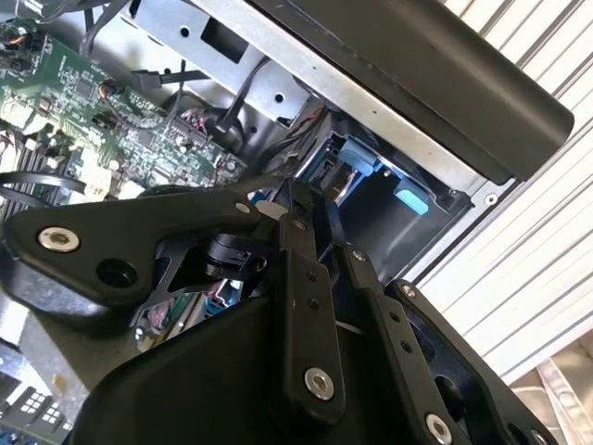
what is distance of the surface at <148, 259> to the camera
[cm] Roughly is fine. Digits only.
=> 7
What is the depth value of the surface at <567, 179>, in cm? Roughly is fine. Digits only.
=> 31
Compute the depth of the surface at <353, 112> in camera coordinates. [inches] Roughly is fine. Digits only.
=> 6
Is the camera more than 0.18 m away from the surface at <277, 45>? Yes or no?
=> no
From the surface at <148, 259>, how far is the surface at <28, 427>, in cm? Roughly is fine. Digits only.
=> 37
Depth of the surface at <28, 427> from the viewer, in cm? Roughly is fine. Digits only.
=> 32
